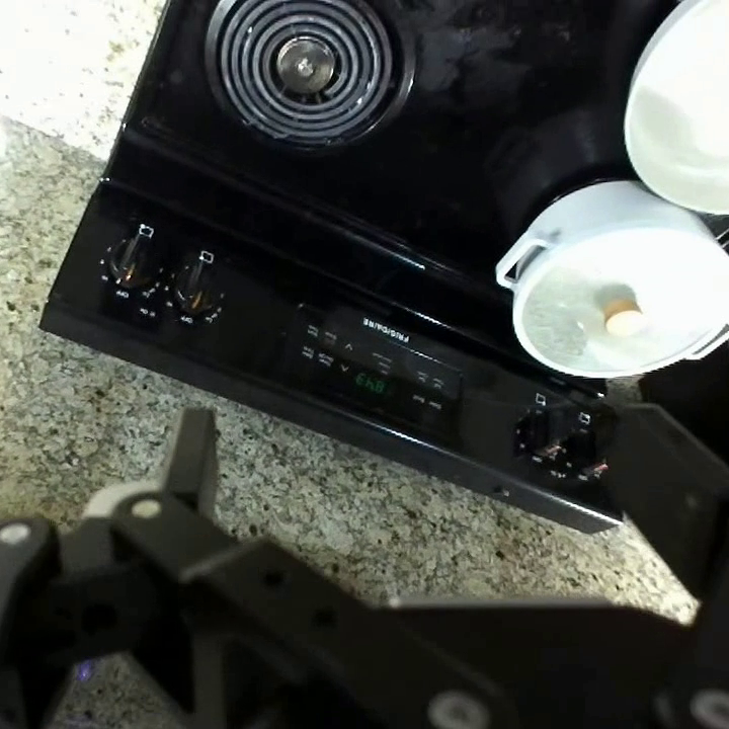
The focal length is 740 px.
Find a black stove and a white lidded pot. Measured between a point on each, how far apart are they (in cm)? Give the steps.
Black stove: pixel (275, 334), depth ≈ 90.0 cm
White lidded pot: pixel (574, 303), depth ≈ 92.3 cm
Difference across the image ≈ 37.3 cm
Depth difference = 92.3 − 90.0 = 2.3 cm
Straight-line distance = √(difference across the image² + depth difference²) = √(37.3² + 2.3²) = 37.4 cm
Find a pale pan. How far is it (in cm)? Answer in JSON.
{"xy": [681, 173], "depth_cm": 84.2}
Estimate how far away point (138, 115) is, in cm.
91.7
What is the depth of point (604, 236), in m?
0.841
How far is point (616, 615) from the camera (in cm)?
9.5
